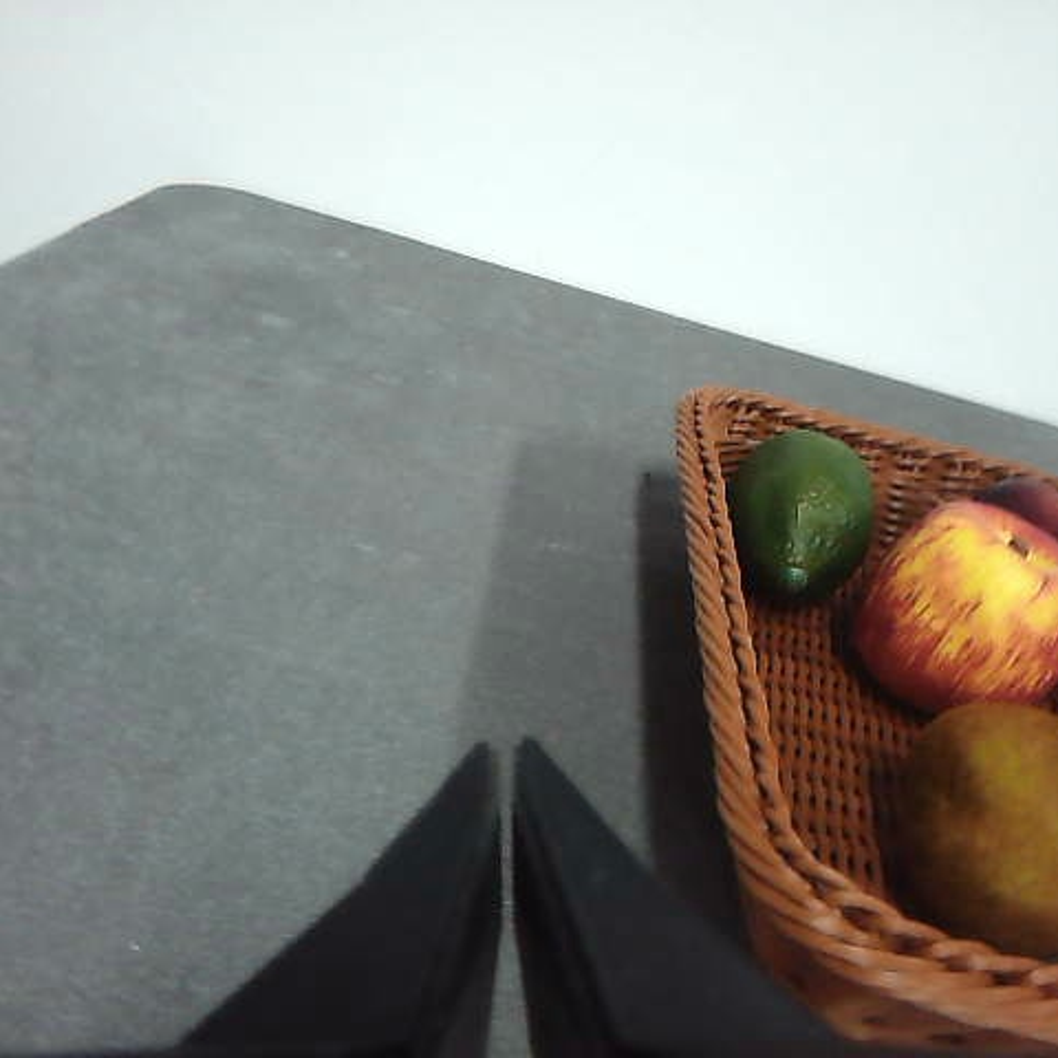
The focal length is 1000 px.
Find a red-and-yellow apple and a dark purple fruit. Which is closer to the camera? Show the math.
Red-and-yellow apple: at (977, 602), depth ≈ 32.1 cm
Dark purple fruit: at (1048, 503), depth ≈ 38.9 cm
Compare the depths: 32.1 < 38.9
Answer: red-and-yellow apple
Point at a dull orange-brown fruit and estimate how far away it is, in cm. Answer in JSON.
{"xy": [1017, 829], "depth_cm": 25.3}
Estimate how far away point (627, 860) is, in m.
0.09
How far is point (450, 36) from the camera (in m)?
0.64
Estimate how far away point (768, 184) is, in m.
0.67
